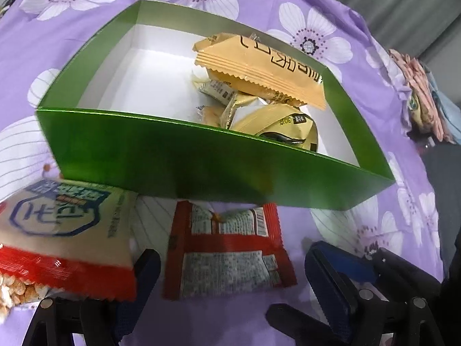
Operator: Is the red snack packet @ (234, 252)'s width under 3 cm?
Robot: No
Operator: Which is farther from the spot the photo was taken from, the red snack packet @ (234, 252) or the green box?
Robot: The red snack packet, I'd say.
Operator: Taking depth into account, what's the distance between the red snack packet @ (234, 252) and the green box @ (153, 155)?
Robot: Estimated: 7.2 cm.
